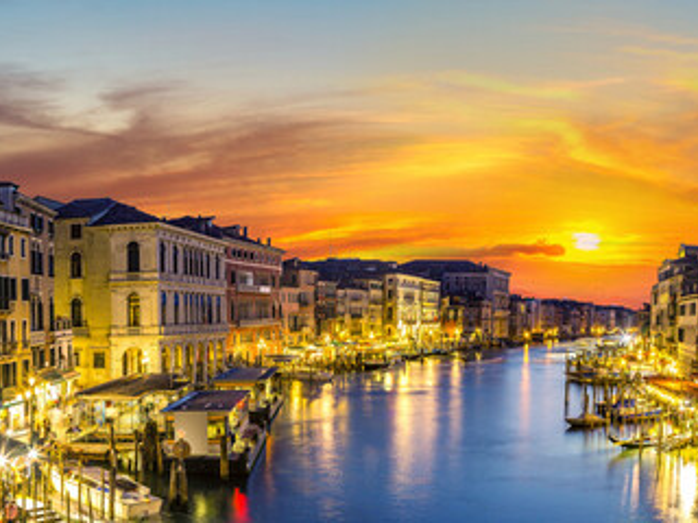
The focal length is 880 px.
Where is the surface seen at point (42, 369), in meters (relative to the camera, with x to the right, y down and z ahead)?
(-13.54, 4.85, 41.62)

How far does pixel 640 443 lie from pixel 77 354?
3200cm

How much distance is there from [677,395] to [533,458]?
10.0m

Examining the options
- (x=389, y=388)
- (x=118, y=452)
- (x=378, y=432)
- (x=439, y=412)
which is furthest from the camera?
(x=389, y=388)

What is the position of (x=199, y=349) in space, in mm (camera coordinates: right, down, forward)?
(-9587, 5796, 59434)

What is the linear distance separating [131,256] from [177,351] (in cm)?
679

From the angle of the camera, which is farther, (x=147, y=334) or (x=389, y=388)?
(x=389, y=388)

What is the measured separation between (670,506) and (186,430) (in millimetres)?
18727

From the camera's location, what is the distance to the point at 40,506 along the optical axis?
28.2 metres

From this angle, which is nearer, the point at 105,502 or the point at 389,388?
the point at 105,502

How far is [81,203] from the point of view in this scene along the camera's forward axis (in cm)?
5615

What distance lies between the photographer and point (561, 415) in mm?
57628

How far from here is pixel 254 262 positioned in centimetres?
7395

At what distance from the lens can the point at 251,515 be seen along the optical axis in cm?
3062

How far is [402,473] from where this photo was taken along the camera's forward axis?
37.8m

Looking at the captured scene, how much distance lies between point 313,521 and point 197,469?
7562 millimetres

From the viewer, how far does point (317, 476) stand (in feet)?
121

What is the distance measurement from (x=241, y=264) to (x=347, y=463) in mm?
33206

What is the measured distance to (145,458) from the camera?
122 feet

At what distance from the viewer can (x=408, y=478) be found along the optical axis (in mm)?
36990

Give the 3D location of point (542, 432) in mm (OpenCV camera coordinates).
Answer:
(11187, 9917, 49789)

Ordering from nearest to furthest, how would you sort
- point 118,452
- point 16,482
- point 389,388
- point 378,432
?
point 16,482
point 118,452
point 378,432
point 389,388

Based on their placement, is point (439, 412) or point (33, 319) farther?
point (439, 412)
